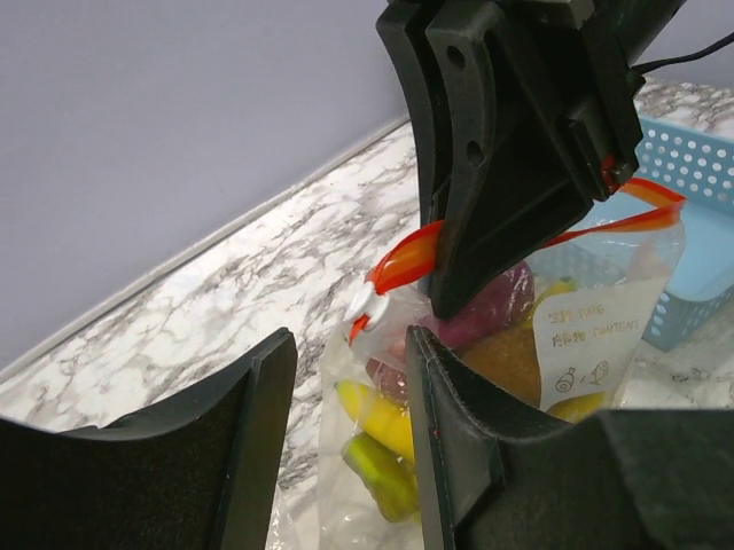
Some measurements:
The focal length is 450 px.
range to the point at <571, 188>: 18 centimetres
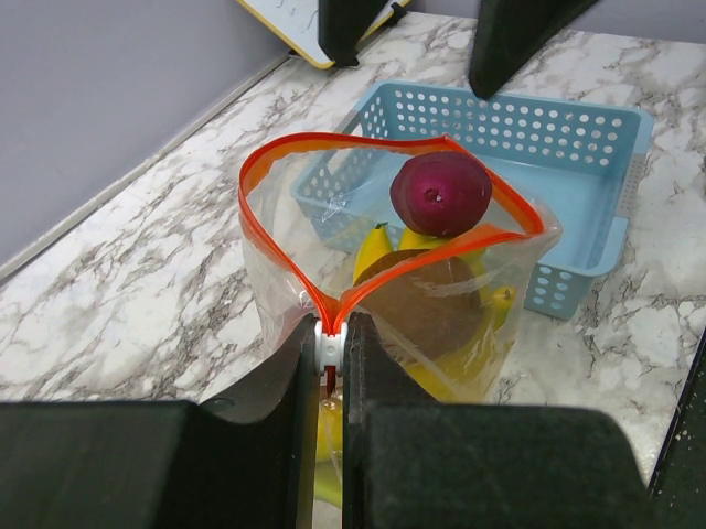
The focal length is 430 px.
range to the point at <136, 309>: 49 centimetres
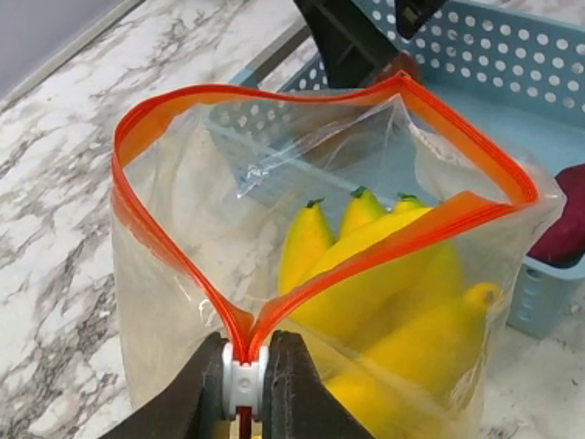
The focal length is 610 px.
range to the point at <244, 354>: 13 centimetres
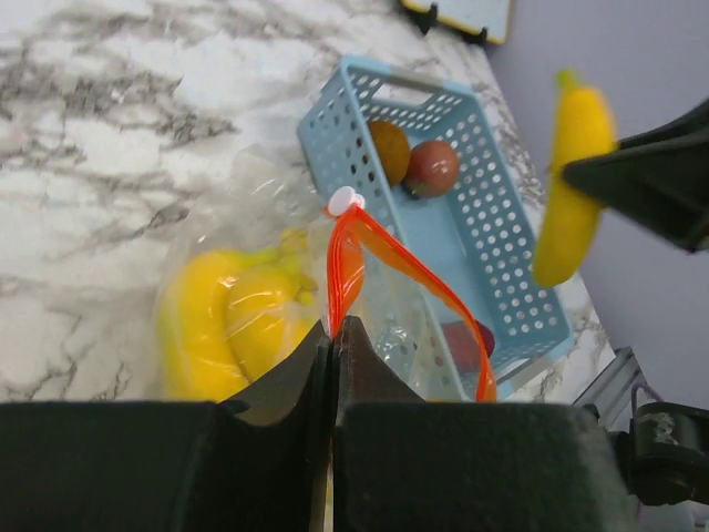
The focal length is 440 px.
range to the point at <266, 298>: 24 centimetres
